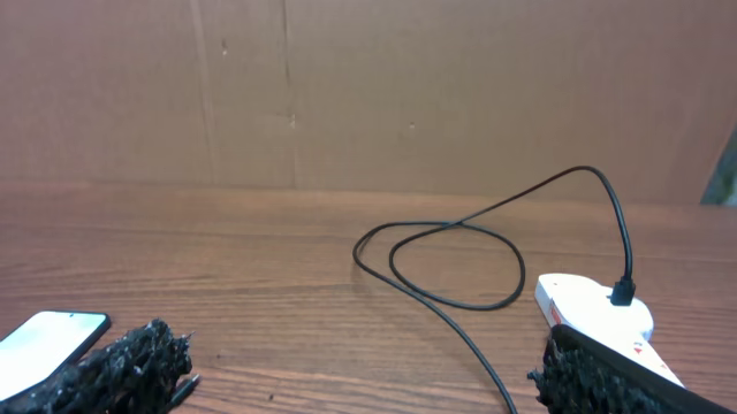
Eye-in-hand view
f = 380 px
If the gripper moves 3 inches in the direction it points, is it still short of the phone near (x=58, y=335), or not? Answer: Yep.
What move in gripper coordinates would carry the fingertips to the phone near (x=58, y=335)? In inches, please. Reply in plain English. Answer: The hand-frame displacement from the fingertips to the phone near (x=58, y=335) is 10.8 inches left, 6.7 inches down and 7.0 inches forward.
